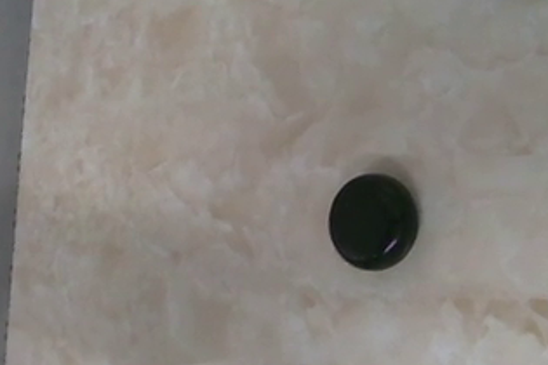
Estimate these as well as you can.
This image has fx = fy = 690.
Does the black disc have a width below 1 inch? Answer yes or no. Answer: no
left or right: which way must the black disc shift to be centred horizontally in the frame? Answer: left
